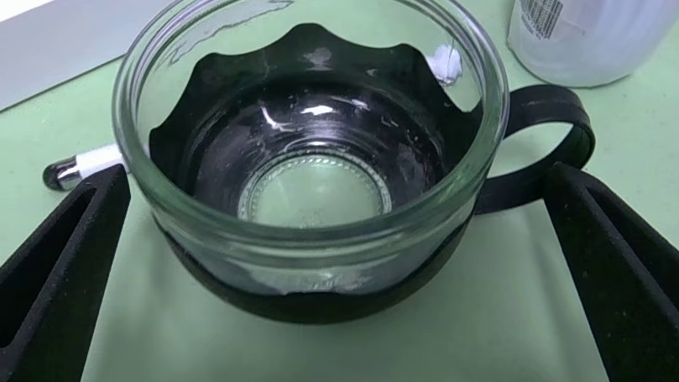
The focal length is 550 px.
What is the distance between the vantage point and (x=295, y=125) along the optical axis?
5.58 inches

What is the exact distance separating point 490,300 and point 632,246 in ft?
0.132

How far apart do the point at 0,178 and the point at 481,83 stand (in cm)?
13.5

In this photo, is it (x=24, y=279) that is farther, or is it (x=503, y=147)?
(x=503, y=147)

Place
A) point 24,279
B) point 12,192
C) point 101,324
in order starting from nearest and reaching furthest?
point 24,279 → point 101,324 → point 12,192

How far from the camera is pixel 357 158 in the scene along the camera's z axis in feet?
0.463

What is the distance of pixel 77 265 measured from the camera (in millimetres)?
93

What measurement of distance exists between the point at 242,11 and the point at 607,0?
98 millimetres

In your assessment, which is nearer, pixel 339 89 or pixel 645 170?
pixel 339 89

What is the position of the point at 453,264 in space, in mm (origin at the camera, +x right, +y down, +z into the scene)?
(29, 19, 143)

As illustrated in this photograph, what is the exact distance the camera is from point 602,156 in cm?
16.7

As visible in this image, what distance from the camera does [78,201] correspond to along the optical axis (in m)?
0.106

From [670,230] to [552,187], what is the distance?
4.7cm

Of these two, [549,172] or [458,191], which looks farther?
[549,172]

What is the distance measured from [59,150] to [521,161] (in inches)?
5.42

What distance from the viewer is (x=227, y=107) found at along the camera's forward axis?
5.31 inches

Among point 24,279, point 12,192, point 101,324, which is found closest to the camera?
point 24,279

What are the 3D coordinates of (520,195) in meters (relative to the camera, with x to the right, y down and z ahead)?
(0.045, 0.001, 0.141)

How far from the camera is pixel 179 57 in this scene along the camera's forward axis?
122 millimetres

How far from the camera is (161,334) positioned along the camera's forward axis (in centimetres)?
12.8

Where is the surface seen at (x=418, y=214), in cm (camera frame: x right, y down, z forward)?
(1.4, 0.4, 9.9)

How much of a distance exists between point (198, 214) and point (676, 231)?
12.8 centimetres

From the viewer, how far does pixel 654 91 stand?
0.183 metres
